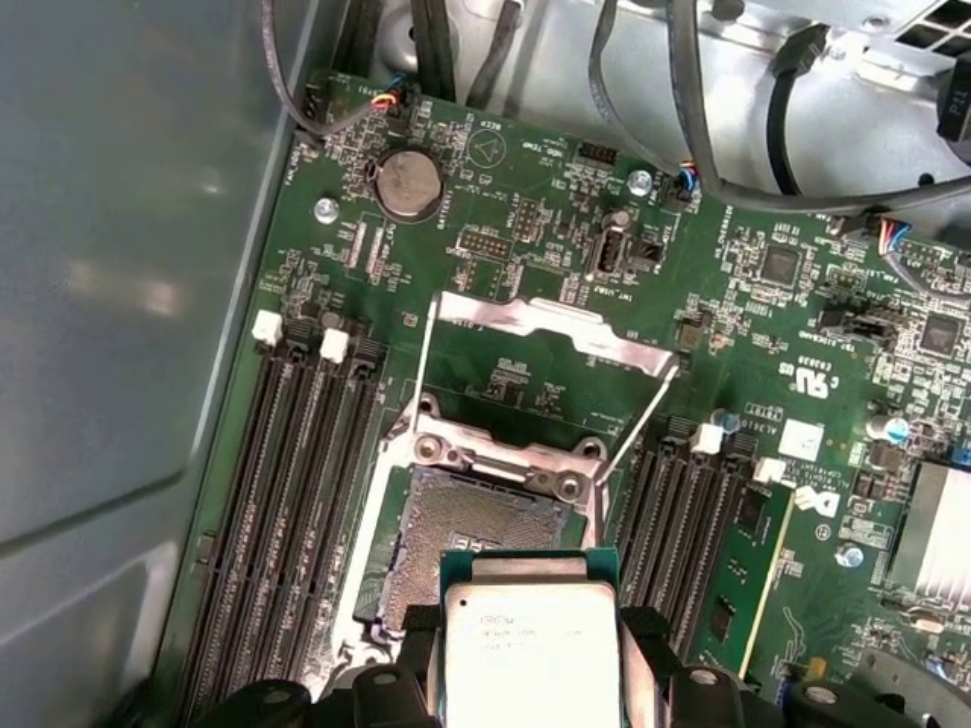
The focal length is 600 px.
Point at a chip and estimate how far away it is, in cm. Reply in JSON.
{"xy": [942, 332], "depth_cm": 19.6}
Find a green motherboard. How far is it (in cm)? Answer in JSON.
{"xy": [756, 537], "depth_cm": 17.4}
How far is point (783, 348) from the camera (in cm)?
19.5
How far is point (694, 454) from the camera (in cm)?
18.6
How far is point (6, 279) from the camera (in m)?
0.097
